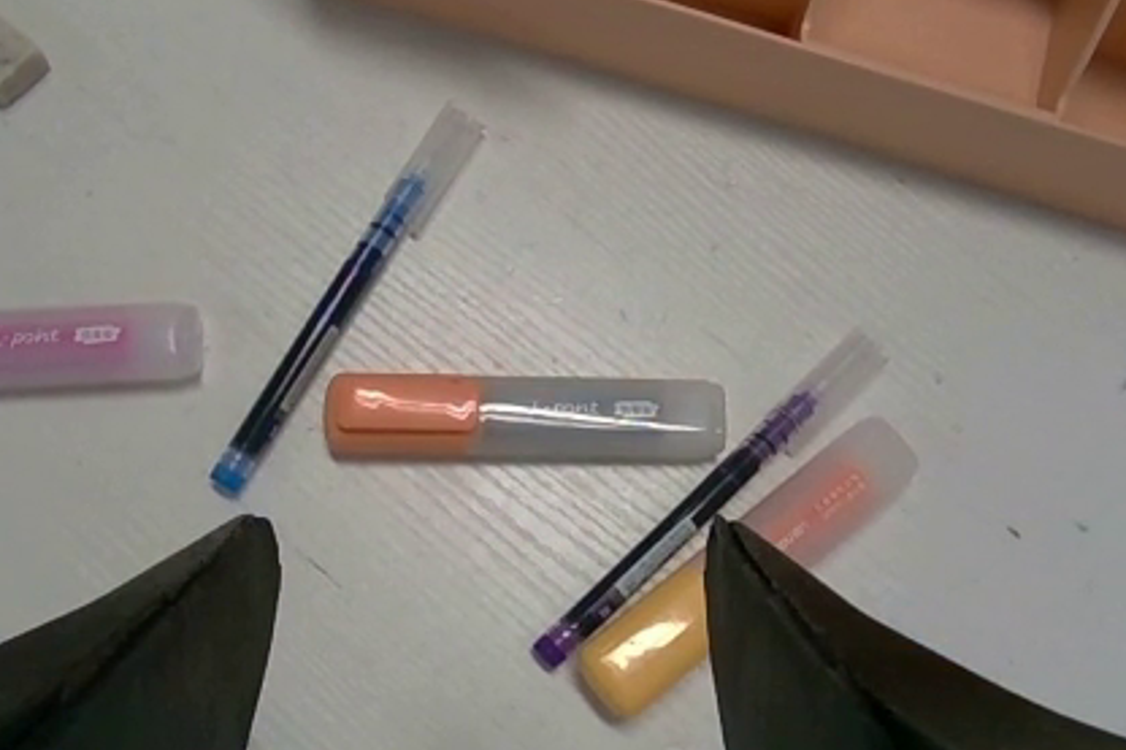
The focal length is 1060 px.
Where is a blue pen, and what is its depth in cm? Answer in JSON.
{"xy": [453, 139], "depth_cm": 34.0}
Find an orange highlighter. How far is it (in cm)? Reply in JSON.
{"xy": [867, 467], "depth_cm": 31.3}
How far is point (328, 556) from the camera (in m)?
0.309
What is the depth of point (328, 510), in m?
0.313
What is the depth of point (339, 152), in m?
0.341
